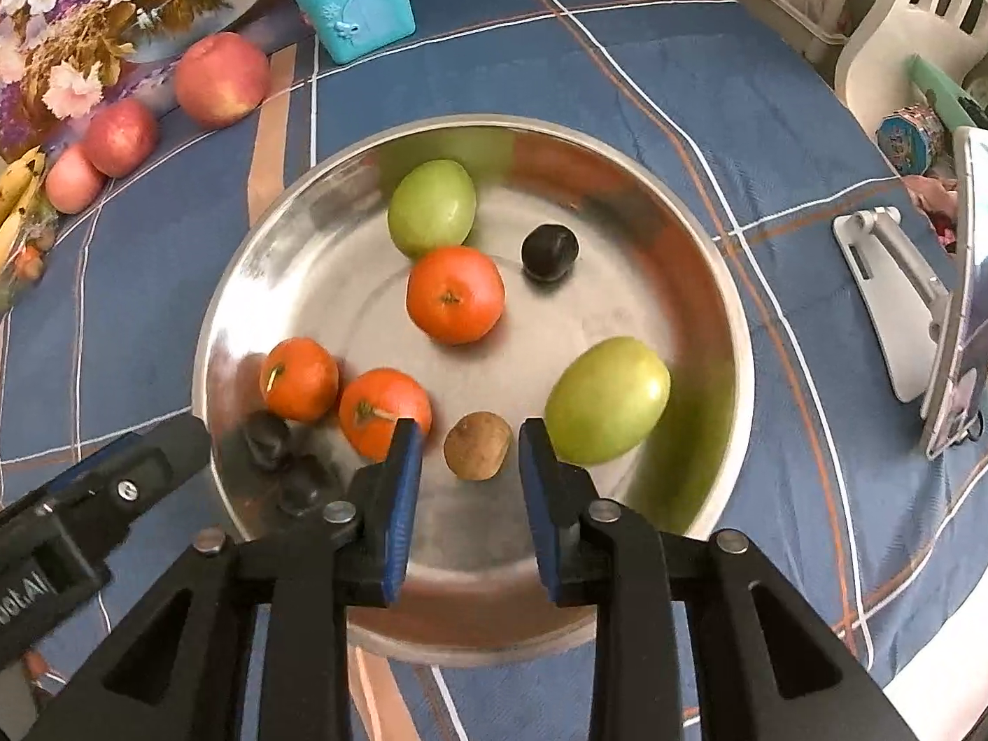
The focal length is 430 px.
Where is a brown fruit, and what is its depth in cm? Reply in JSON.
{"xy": [477, 446], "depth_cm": 12.3}
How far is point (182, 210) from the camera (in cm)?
24.7
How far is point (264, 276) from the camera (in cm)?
19.5
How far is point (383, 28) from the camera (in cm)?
26.4
